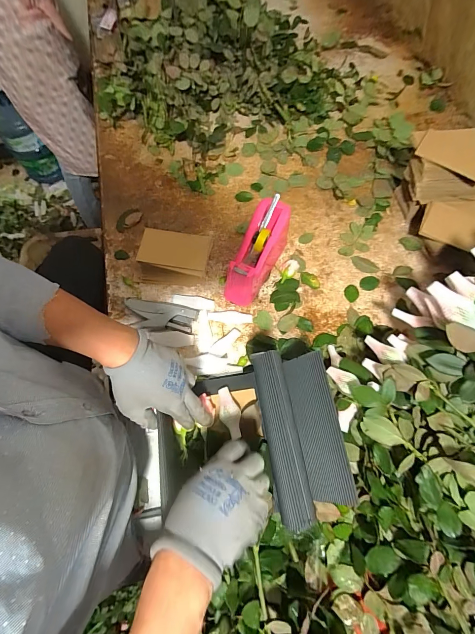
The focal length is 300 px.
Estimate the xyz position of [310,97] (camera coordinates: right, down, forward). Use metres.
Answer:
(0.197, -0.593, 0.815)

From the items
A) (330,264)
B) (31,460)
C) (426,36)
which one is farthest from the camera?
(426,36)

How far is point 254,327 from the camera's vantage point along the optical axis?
0.61 metres

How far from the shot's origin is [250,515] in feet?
1.00

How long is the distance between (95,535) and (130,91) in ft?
2.97

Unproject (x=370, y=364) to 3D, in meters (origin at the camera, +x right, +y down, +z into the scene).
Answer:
(0.213, 0.076, 0.489)

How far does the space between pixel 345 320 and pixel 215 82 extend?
2.155 ft

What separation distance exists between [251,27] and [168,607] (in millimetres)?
1079

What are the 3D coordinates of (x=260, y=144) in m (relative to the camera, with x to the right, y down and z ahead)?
(0.058, -0.443, 0.771)

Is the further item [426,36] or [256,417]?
[426,36]

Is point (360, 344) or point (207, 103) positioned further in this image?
point (207, 103)

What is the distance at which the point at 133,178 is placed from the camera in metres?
0.74

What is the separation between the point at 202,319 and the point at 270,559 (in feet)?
1.32

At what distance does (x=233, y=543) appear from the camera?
11.50 inches

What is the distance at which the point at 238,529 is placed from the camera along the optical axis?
0.30 metres

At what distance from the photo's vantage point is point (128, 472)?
1.318 ft

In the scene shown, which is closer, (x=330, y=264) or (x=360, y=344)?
(x=360, y=344)

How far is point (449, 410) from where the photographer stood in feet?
1.49

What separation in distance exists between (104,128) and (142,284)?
0.46 meters

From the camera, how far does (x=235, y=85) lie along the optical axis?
766 mm

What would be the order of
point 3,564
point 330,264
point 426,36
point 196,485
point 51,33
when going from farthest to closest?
1. point 426,36
2. point 51,33
3. point 330,264
4. point 196,485
5. point 3,564

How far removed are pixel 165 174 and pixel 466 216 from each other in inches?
27.04

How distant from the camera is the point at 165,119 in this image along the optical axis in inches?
27.86
